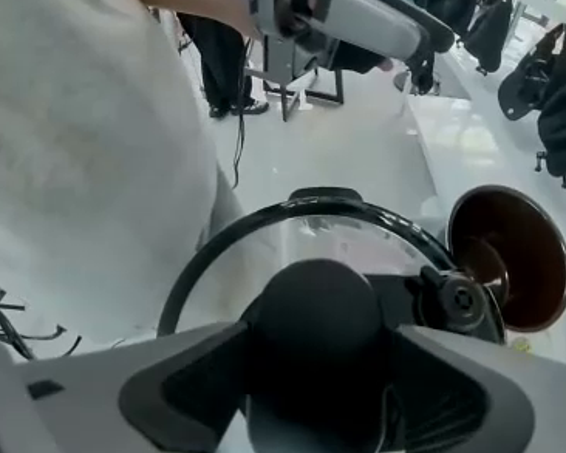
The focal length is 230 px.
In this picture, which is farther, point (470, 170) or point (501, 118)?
point (470, 170)

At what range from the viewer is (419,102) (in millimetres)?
1192

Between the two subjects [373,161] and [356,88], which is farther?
[356,88]

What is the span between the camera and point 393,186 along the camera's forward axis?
116.8 centimetres

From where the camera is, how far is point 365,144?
52.12 inches

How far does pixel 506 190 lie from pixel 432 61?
1.051 meters

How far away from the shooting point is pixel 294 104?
1568 mm

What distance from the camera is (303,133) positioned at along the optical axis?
1442 mm

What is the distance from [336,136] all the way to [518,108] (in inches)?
42.68

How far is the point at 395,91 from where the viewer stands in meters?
1.532

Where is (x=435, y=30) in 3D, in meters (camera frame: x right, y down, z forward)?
(0.122, -0.168, 0.132)

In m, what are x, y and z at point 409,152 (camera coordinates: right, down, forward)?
(0.761, -0.457, 1.246)

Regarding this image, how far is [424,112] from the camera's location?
1150 mm

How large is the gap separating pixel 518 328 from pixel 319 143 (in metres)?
1.374

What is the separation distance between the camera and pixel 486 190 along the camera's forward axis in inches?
10.45

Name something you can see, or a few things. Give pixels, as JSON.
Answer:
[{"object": "round black knob", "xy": [314, 337]}]

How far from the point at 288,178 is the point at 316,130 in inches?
16.52

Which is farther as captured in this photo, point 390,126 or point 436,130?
point 390,126
